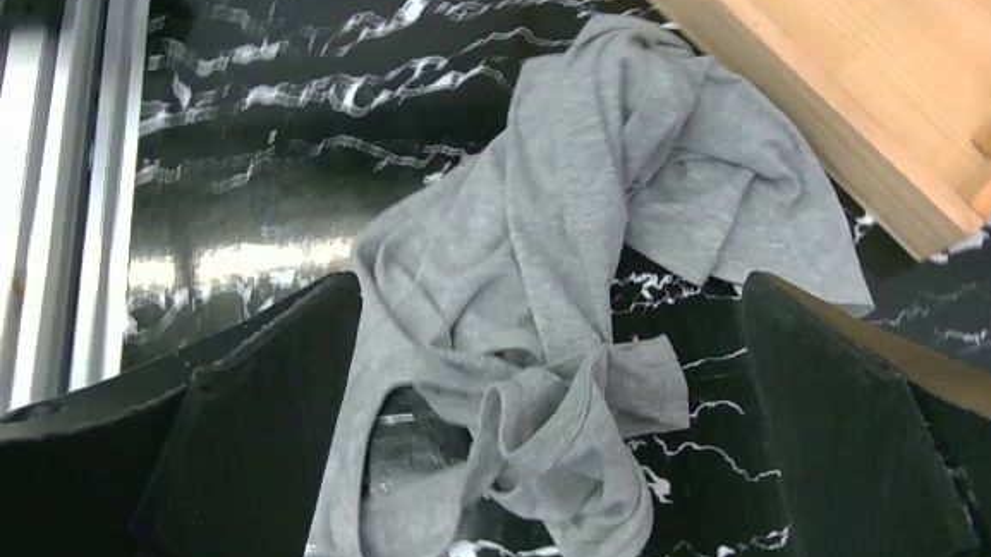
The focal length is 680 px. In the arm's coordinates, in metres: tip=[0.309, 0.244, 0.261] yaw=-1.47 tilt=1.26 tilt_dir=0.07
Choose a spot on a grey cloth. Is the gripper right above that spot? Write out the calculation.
Grey cloth: at (636, 141)
Going straight down, the gripper lands at: (511, 389)
Gap right in the image ≈ 0.064 m
Gap up in the image ≈ 0.130 m
Image right, in the arm's axes = (cos(yaw), sin(yaw)) = (cos(-1.47), sin(-1.47)) = (0.101, -0.995)
Image up, in the arm's axes = (-sin(yaw), cos(yaw)) = (0.995, 0.101)
Move = gap right × image right + gap up × image up = 0.064 × (0.101, -0.995) + 0.130 × (0.995, 0.101) = (0.136, -0.051) m
Goal = tip + move = (0.309, 0.244) + (0.136, -0.051) = (0.445, 0.193) m
Distance to move = √(0.136² + (-0.051)²) = 0.145 m
Lined up (within 0.02 m)? 0.145 ≥ 0.02, so no
